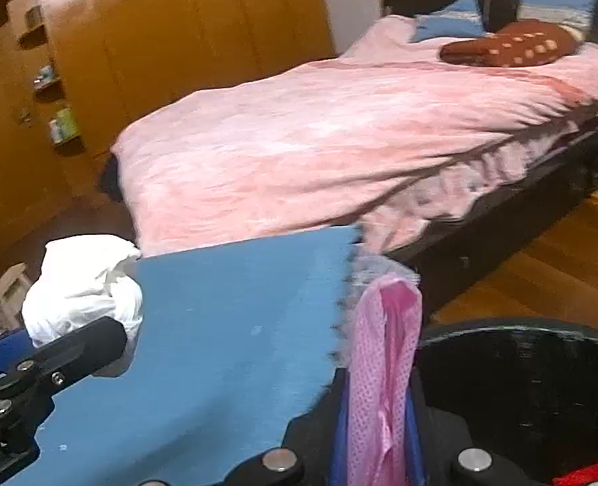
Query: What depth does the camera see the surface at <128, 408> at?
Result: approximately 39.1 centimeters
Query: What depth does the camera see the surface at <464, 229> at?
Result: approximately 97.4 centimeters
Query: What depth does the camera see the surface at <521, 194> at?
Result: approximately 105.5 centimeters
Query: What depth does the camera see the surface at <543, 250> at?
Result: approximately 113.5 centimeters
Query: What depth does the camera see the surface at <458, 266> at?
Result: approximately 102.4 centimeters
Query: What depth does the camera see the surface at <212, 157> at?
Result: approximately 89.1 centimeters
